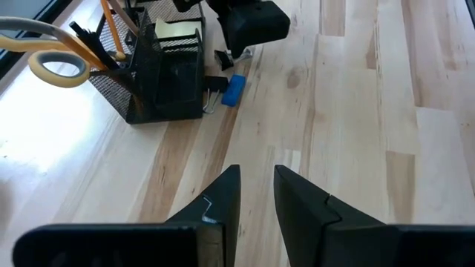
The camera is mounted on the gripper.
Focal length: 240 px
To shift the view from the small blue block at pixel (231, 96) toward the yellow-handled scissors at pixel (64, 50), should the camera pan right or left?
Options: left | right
left

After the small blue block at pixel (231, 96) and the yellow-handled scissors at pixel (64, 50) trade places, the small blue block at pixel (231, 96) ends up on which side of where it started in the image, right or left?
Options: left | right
left

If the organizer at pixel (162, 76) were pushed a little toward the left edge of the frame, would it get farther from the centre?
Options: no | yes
yes

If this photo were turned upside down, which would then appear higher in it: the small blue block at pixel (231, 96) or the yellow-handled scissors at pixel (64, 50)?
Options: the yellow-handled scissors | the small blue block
the small blue block

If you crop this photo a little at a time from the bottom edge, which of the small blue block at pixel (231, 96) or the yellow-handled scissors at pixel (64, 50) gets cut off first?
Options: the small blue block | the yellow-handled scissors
the small blue block

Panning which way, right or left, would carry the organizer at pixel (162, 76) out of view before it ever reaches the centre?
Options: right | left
right

